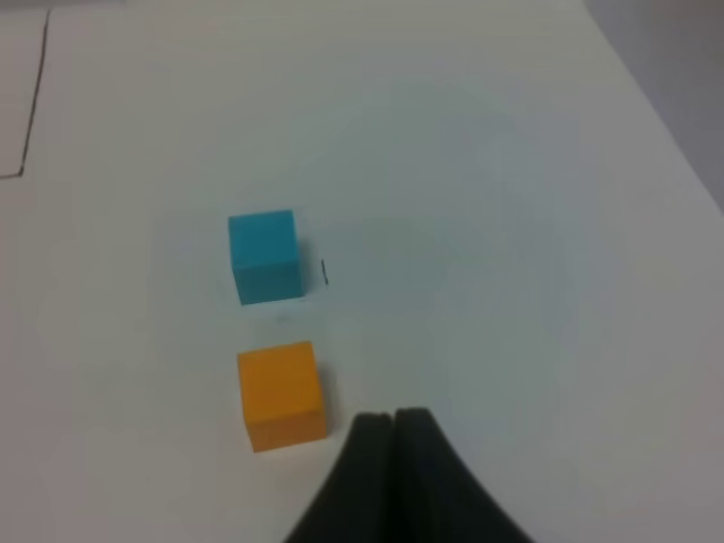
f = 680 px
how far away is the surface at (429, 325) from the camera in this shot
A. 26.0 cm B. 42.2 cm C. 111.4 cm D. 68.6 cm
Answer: B
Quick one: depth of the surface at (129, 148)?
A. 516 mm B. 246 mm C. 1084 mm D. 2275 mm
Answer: A
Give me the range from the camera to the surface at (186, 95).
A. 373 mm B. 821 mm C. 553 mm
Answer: C
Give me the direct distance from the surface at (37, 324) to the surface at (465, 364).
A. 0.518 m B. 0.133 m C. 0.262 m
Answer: C
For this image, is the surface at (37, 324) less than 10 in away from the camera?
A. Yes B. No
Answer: B
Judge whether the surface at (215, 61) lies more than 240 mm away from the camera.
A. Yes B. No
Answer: A
